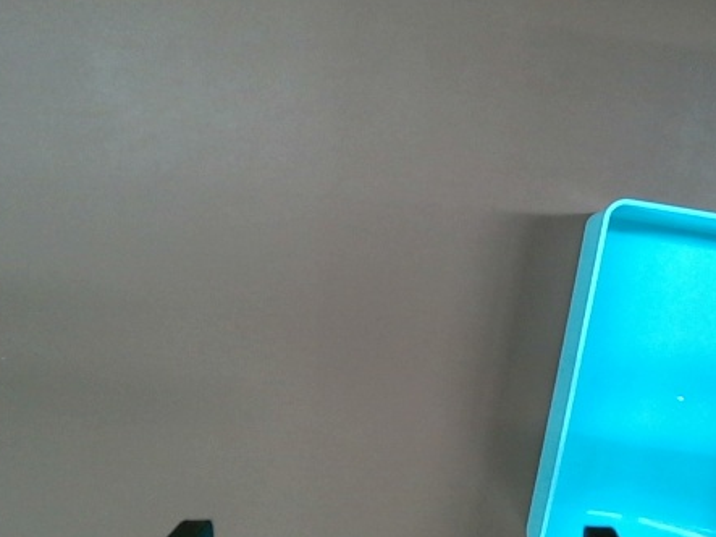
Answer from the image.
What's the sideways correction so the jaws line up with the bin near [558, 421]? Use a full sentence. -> Laterally, the bin near [558, 421] lies away from the gripper tips by 9.5 cm to the right.
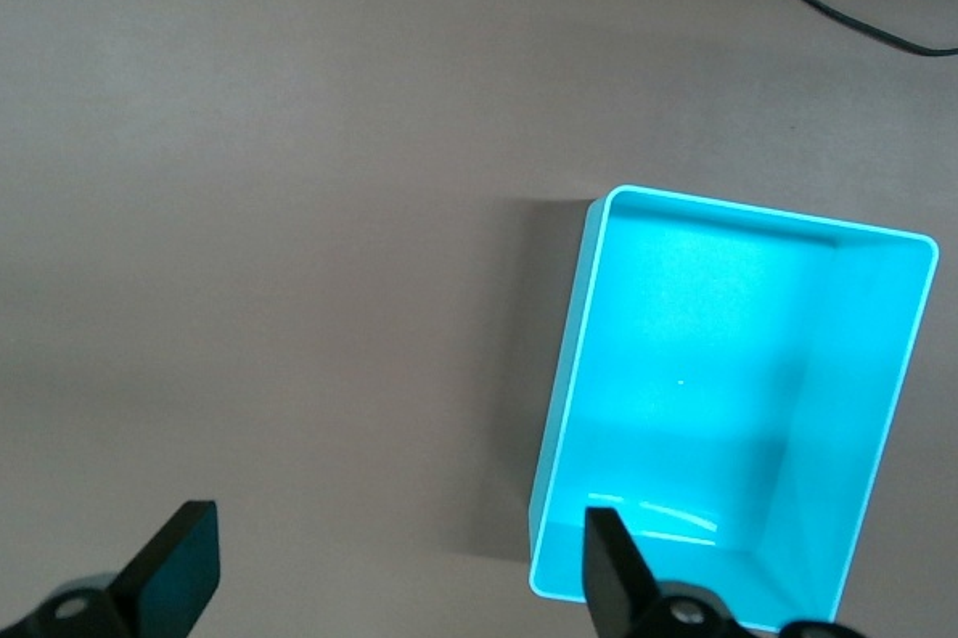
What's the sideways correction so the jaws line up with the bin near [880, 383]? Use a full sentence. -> Laterally, the bin near [880, 383] lies away from the gripper tips by 33.6 cm to the right.
